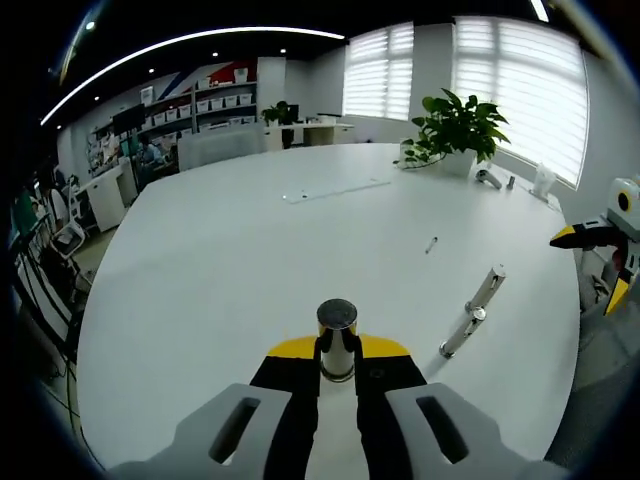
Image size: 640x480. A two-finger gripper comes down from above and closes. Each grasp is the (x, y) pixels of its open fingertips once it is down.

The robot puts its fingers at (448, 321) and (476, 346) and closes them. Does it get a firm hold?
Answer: Yes

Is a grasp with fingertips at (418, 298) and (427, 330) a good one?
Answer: No

